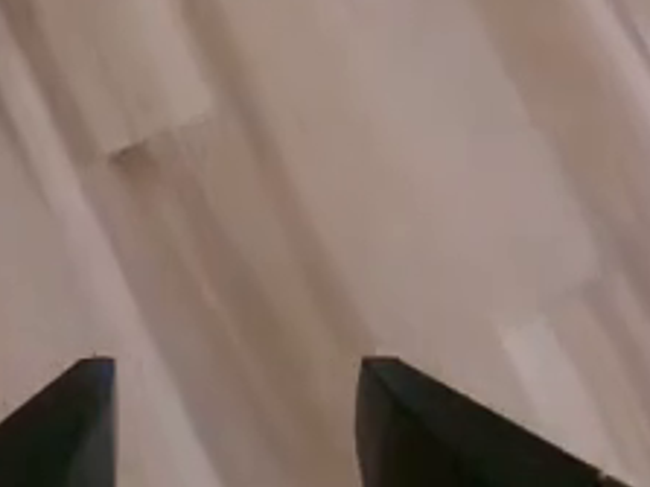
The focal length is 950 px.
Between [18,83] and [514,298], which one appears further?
[514,298]

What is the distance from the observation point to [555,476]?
0.080 meters

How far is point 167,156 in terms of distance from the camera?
25.5 centimetres

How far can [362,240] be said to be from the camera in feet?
0.879

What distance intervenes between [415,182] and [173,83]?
74 mm

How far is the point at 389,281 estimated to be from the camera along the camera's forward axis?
0.879 feet

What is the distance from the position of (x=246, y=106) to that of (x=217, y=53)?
1.7 cm

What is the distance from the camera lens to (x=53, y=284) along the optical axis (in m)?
0.236

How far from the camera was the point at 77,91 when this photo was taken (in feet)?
0.821

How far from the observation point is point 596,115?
303 mm

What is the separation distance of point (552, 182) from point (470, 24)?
53 millimetres

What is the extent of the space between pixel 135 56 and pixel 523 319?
0.428ft

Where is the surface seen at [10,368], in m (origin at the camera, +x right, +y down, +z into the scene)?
(-0.079, 0.031, 0.228)

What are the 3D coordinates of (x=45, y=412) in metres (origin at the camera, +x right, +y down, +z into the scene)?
(-0.026, 0.016, 0.086)

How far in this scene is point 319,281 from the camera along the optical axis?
26.1 cm

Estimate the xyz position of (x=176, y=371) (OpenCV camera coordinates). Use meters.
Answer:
(-0.039, 0.033, 0.242)

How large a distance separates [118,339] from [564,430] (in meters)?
0.125

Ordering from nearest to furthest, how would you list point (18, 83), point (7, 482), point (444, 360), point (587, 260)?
point (7, 482)
point (18, 83)
point (444, 360)
point (587, 260)

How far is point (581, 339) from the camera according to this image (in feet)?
0.929

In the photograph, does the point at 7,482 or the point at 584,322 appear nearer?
the point at 7,482

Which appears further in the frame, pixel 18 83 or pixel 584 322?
pixel 584 322

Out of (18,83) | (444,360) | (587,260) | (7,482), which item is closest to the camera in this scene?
(7,482)

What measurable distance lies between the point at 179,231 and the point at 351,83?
0.068 m
